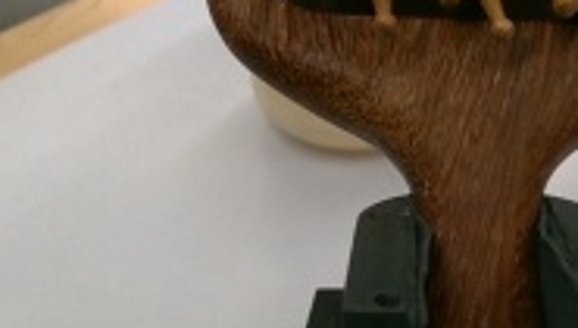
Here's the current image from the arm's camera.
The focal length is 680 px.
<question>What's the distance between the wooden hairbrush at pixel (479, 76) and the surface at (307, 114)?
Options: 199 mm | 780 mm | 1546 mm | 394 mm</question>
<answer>199 mm</answer>
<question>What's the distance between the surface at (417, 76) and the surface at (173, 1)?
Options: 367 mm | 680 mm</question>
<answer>367 mm</answer>
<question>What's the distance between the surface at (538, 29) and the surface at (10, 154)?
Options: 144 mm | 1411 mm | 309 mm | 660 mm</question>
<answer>309 mm</answer>
